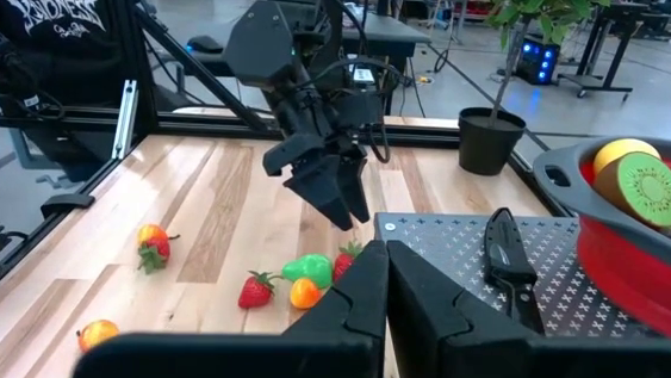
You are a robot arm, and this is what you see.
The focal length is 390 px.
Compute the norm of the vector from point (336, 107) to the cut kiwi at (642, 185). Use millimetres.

That's roughly 277 mm.

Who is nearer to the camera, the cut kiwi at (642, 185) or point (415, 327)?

Point (415, 327) is closer to the camera.

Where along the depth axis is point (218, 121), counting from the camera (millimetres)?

Close to 821 mm.

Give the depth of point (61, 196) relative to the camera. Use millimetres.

I'd say 570 mm.

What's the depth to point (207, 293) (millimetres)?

Roughly 434 mm.

